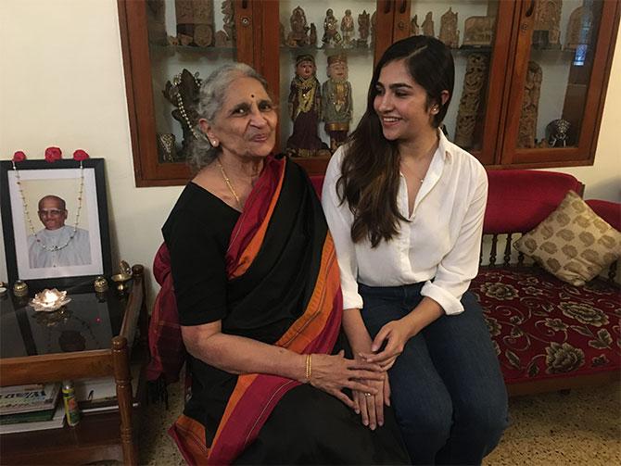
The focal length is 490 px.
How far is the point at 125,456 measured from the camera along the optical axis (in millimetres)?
1499

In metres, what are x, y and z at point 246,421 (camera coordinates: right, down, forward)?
(-0.15, 0.43, 1.11)

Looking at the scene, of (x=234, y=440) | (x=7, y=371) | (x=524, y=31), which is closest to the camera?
(x=234, y=440)

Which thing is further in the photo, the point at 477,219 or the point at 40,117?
the point at 40,117

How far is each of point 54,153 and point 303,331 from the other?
113 cm

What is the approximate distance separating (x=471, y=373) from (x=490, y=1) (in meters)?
1.56

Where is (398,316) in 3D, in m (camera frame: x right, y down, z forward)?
(0.25, 0.24, 1.42)

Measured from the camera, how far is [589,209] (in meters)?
2.04

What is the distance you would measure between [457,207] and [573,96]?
131 cm

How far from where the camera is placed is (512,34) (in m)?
2.01

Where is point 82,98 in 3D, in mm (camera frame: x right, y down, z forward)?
(-814, -481, 1751)

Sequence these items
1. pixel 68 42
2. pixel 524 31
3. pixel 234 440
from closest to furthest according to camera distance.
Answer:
1. pixel 234 440
2. pixel 68 42
3. pixel 524 31

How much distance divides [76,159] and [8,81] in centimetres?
33

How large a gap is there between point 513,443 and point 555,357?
38 cm

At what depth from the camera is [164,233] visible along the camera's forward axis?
125cm

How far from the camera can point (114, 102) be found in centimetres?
178

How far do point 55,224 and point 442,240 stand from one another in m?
1.37

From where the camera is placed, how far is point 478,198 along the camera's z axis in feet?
4.72

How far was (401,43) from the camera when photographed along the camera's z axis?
52.1 inches

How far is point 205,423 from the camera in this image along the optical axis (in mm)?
1202

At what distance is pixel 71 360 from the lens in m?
1.37

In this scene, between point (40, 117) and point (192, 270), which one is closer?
point (192, 270)

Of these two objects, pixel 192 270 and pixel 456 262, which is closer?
pixel 192 270
